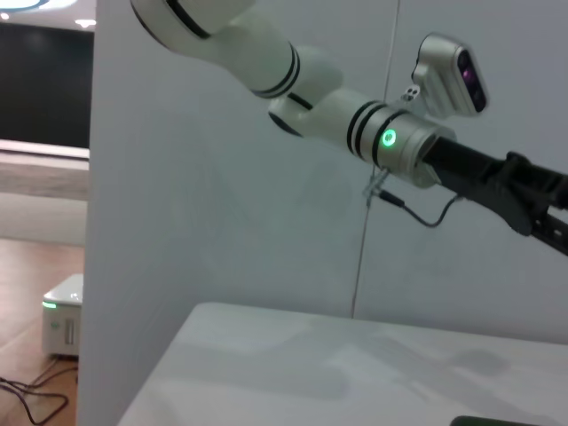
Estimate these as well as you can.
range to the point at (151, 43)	0.673 m
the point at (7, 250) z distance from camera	3.340 m
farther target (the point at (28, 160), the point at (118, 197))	the point at (28, 160)
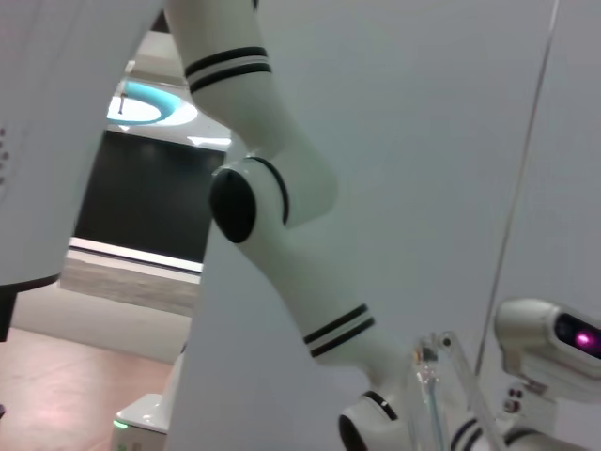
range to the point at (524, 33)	0.690 m
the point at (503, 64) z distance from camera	0.694 m
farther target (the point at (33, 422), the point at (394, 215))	the point at (33, 422)
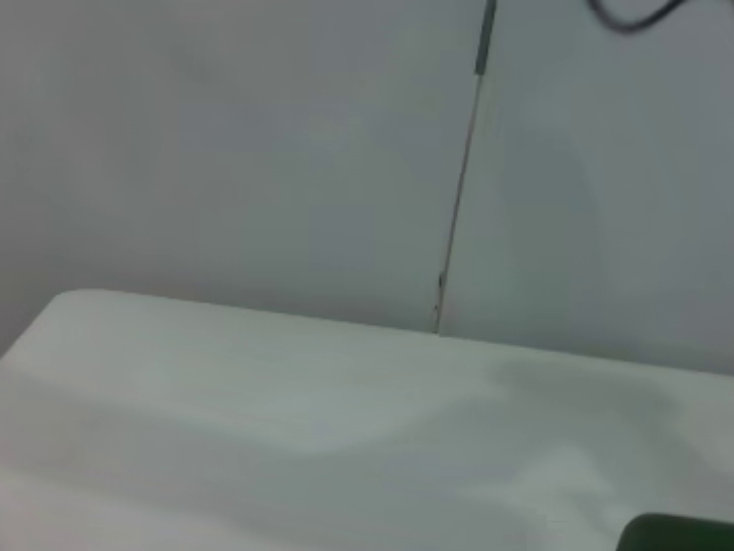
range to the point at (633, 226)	0.713 m
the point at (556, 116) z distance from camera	0.691 m
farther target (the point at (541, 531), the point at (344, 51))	the point at (344, 51)
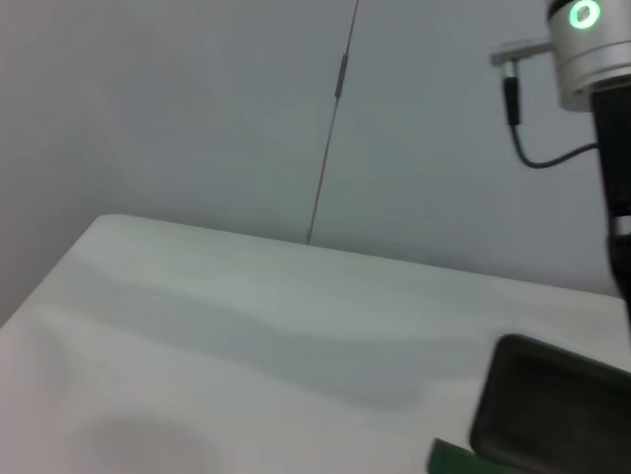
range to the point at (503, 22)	0.674 m
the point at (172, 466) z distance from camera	0.341 m
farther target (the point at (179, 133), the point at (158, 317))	the point at (179, 133)
